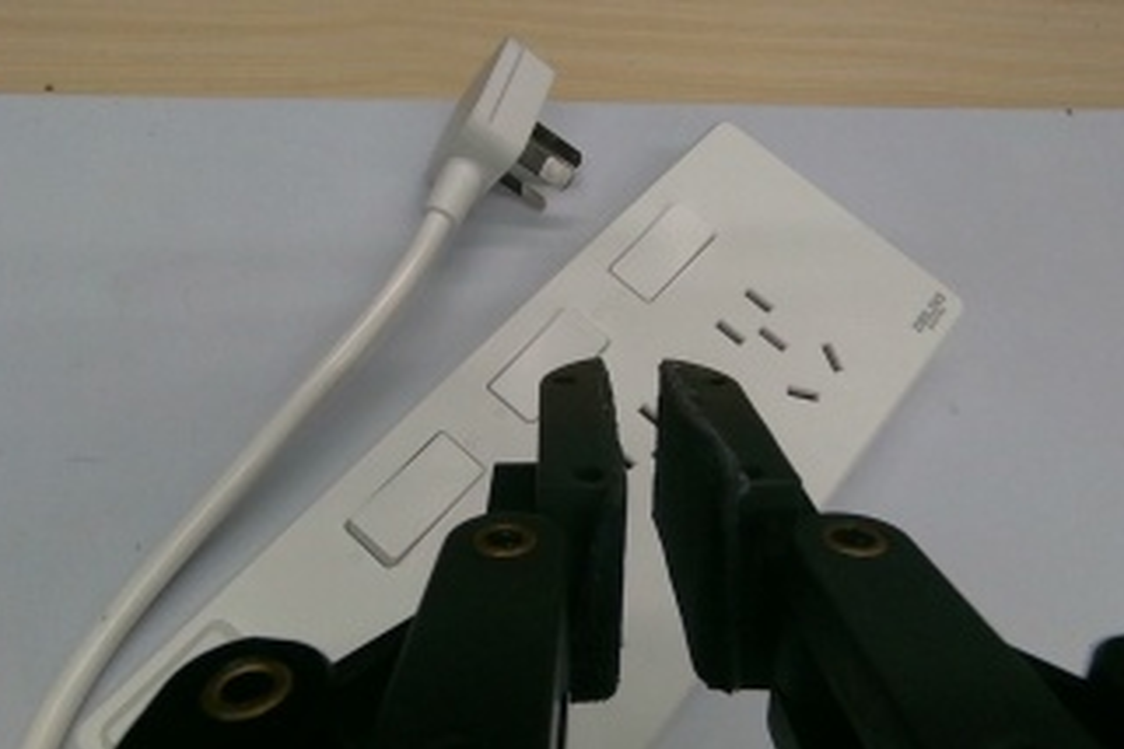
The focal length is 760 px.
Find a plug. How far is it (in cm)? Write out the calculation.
Pixel: (502, 148)
Edge pixels: (456, 220), (544, 102)
Size in pixels = √((544 − 456)² + (220 − 102)²) = 147 px
Actual size ≈ 3.9 cm
Distance from the camera = focal length × actual size ÷ size in pixels = 760 × 3.9 ÷ 147 = 20.2 cm
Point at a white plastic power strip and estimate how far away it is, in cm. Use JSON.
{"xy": [733, 278], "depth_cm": 19.4}
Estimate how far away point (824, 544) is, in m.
0.074
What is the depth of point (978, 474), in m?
0.211
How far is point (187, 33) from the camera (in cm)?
25.4
